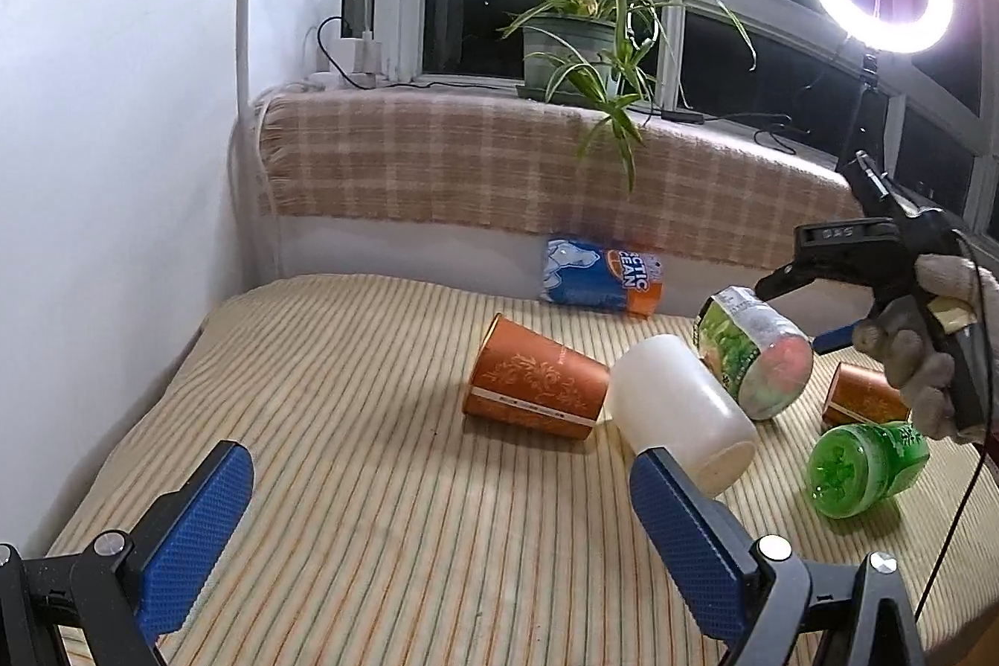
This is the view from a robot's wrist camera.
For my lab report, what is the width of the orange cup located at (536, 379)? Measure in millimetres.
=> It measures about 58 millimetres.
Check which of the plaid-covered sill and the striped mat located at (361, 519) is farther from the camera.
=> The plaid-covered sill is deeper.
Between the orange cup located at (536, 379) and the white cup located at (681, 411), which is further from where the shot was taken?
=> It's the orange cup.
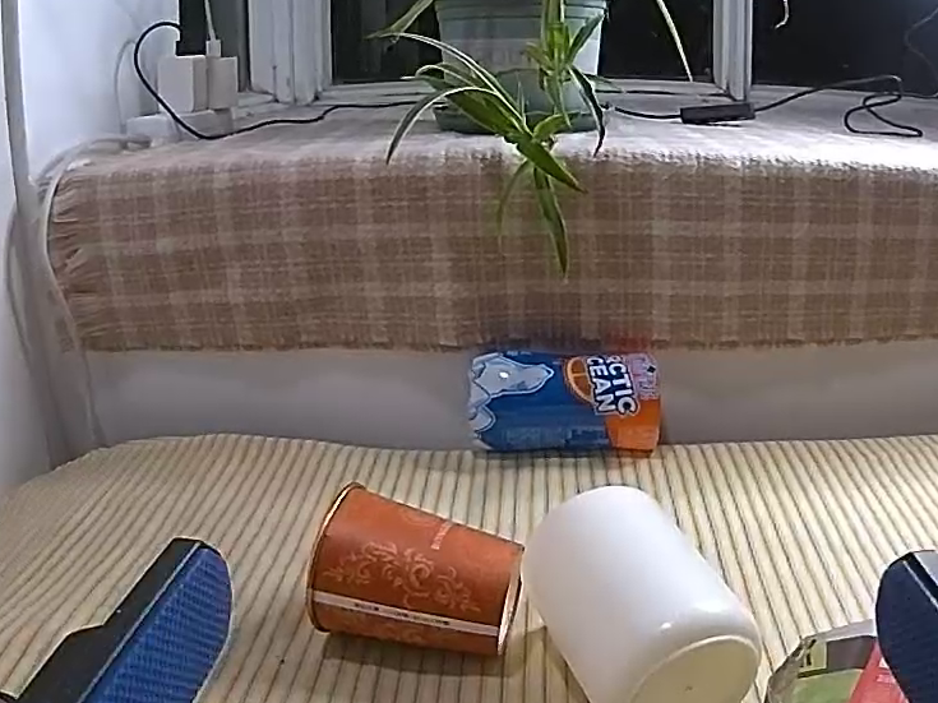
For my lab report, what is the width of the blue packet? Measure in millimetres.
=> It measures about 65 millimetres.
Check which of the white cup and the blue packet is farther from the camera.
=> The blue packet is deeper.
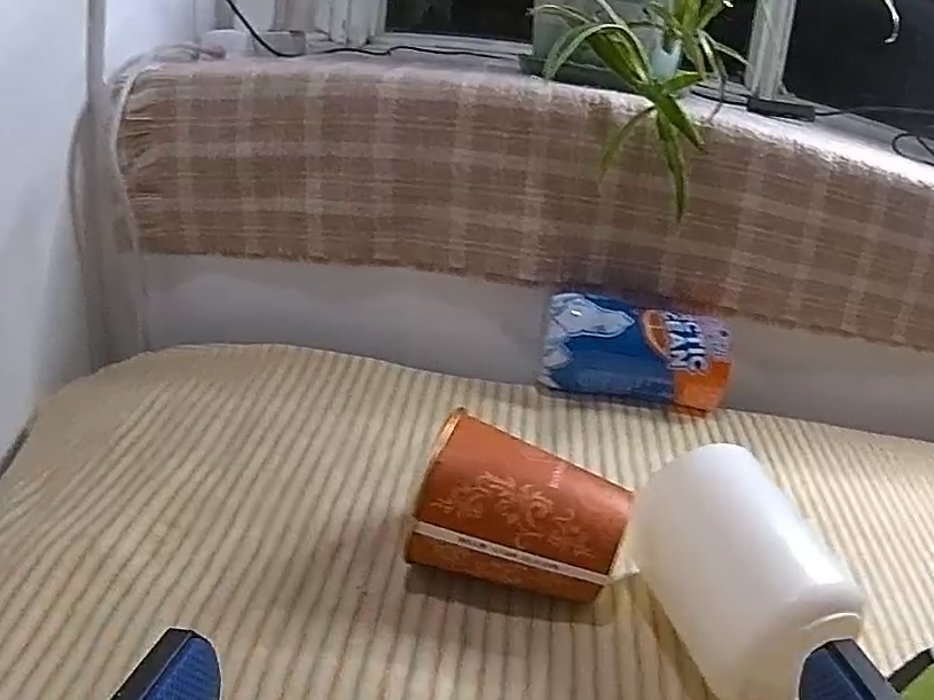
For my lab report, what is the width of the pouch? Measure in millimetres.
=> It measures about 63 millimetres.
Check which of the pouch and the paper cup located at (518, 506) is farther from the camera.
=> The pouch is deeper.
